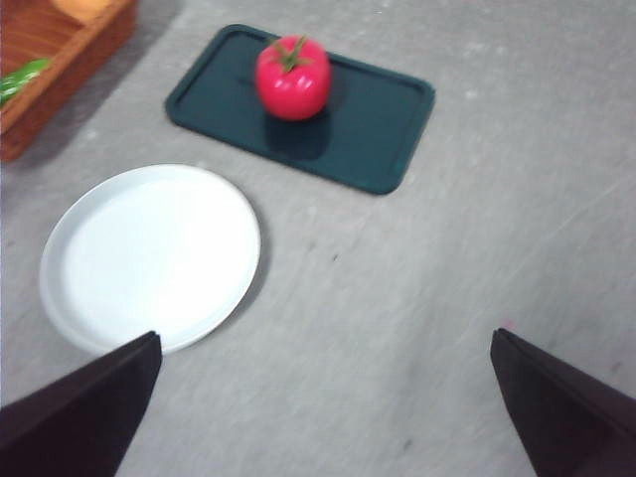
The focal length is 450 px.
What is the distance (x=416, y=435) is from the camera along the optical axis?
343mm

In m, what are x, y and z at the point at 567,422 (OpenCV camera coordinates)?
(0.048, 0.037, 0.089)

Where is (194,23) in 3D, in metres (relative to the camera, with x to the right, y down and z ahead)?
(-0.161, -0.263, 0.553)

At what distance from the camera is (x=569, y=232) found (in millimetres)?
425

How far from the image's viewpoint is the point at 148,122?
0.482 m

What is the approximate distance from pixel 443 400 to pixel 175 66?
17.82 inches

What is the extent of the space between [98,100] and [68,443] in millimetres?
492

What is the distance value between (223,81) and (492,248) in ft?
1.114

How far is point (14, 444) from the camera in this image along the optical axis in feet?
0.238

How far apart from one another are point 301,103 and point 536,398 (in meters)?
0.384

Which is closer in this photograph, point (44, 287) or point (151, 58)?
point (44, 287)

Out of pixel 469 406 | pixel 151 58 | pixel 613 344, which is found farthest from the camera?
pixel 151 58

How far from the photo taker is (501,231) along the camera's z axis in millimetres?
426

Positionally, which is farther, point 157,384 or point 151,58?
point 151,58

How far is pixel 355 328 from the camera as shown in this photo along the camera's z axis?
1.251 feet

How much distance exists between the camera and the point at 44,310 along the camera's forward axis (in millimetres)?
386

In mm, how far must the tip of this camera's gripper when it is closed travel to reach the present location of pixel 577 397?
60

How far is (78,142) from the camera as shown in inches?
18.43

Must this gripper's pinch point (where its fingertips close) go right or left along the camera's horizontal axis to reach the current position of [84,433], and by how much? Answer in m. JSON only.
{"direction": "left", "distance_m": 0.049}

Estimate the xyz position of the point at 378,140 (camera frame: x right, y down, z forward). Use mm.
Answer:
(55, -101, 469)

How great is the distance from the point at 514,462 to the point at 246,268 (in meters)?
0.259

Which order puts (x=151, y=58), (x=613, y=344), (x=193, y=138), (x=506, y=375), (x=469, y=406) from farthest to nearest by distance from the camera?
1. (x=151, y=58)
2. (x=193, y=138)
3. (x=613, y=344)
4. (x=469, y=406)
5. (x=506, y=375)

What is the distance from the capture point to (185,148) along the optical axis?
467 mm

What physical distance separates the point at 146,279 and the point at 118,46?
0.303 metres

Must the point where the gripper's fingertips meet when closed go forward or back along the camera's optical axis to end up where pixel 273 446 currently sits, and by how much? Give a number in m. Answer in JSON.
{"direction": "forward", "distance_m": 0.215}

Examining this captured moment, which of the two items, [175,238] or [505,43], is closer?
[175,238]

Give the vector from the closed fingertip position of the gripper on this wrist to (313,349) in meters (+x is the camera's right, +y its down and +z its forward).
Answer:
(-0.011, 0.064, 0.250)
